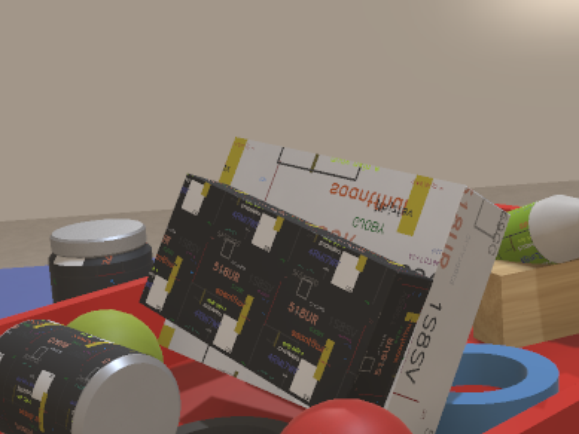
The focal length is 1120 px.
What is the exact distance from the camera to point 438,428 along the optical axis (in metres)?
0.717

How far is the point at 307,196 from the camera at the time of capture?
0.745 m

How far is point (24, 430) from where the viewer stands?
2.090 ft

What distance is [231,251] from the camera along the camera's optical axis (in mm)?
671

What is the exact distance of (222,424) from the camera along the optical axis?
0.701m

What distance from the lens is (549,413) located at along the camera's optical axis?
22.13 inches

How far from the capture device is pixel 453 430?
713 millimetres

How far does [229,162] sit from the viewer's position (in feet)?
2.626

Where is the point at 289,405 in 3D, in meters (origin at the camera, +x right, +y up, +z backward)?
(0.000, -0.132, -0.789)

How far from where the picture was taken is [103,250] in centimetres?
87.7
